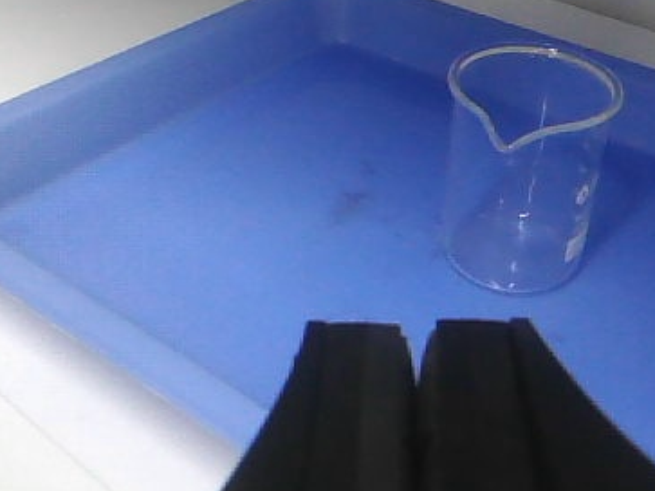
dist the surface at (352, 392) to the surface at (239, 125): 0.306 m
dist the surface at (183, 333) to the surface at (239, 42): 0.169 m
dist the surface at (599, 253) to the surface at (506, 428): 0.257 m
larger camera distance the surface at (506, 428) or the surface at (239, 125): the surface at (239, 125)
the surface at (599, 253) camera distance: 0.332 m
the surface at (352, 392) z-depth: 0.097 m
